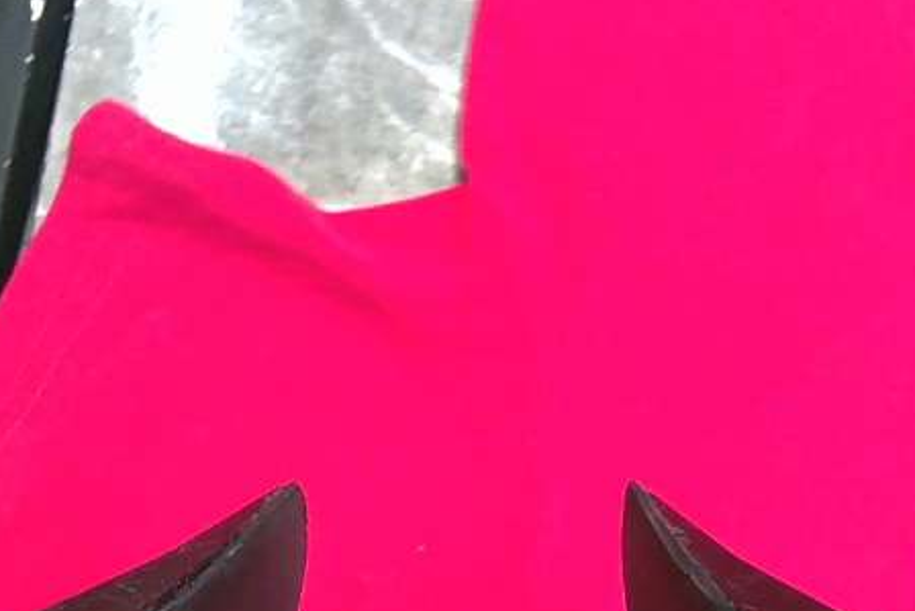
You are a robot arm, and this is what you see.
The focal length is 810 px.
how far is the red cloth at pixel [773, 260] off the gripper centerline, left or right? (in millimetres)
Right by 96 millimetres.

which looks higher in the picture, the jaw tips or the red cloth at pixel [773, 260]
The red cloth at pixel [773, 260].

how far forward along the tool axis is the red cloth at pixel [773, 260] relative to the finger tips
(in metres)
0.121 metres.

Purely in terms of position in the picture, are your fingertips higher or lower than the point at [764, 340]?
Lower.

